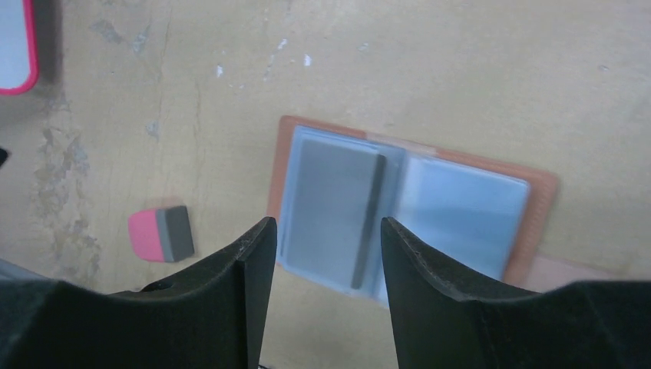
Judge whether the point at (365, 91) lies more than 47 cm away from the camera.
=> no
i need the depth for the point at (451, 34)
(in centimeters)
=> 17.4 cm from the camera.
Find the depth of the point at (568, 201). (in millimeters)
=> The depth is 164 mm.
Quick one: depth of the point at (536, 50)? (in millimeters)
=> 160 mm or so.
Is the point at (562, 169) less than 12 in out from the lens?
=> yes
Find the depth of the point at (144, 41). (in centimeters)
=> That's 26.3 cm.
